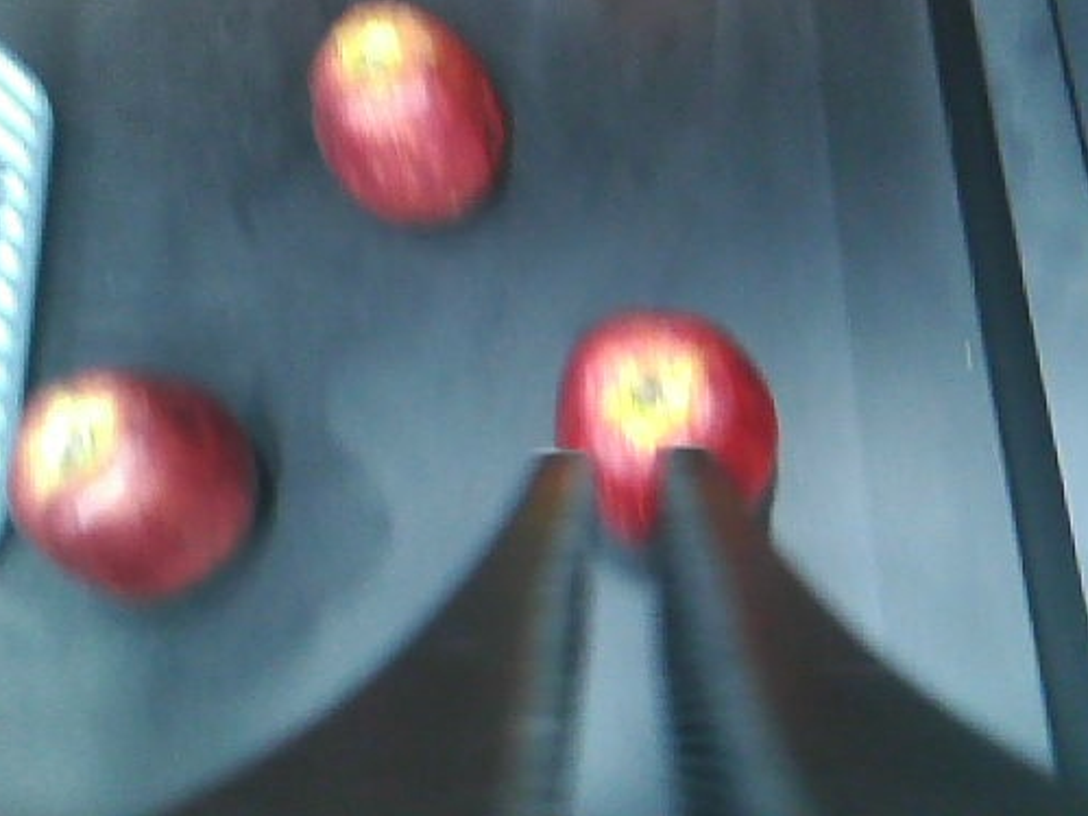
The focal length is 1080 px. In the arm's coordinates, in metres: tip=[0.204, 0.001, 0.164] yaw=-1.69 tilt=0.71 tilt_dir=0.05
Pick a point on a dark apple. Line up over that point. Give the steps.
Dark apple: pixel (134, 481)
Where the gripper would land: (624, 530)
Offset right in the image ≈ -0.184 m
Offset up in the image ≈ 0.034 m
Image right, in the arm's axes = (cos(yaw), sin(yaw)) = (cos(-1.69), sin(-1.69)) = (-0.119, -0.993)
Image up, in the arm's axes = (-sin(yaw), cos(yaw)) = (0.993, -0.119)
Move = offset right × image right + offset up × image up = -0.184 × (-0.119, -0.993) + 0.034 × (0.993, -0.119) = (0.056, 0.179) m
Goal = tip + move = (0.204, 0.001) + (0.056, 0.179) = (0.260, 0.180) m
Length of the move = √(0.056² + 0.179²) = 0.188 m
Lined up before moving (within 0.02 m)? 0.188 ≥ 0.02, so no
